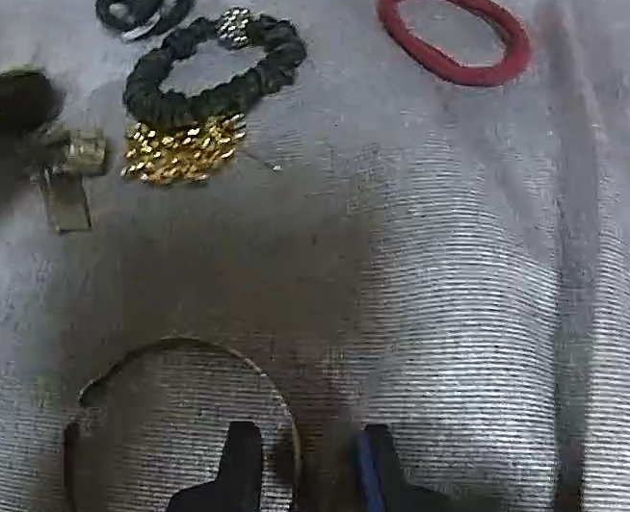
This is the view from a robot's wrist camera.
The distance from the camera to the spot at column 562, row 315 is 5.3 inches.
The distance from the camera to the spot at column 381, row 459 is 4.2 inches.
The distance from the camera to the spot at column 583, row 72 is 7.0 inches.
The distance from the camera to the spot at column 415, row 29 is 7.5 inches.
The distance from the camera to the spot at column 8, row 371 is 5.9 inches.
The distance from the camera to the spot at column 606, row 470 is 4.2 inches.
The straight-line distance between the spot at column 415, row 29 and the spot at column 514, row 188 is 2.8 inches.
From the spot at column 562, row 315 to the spot at column 8, row 371 it is 5.8 inches.
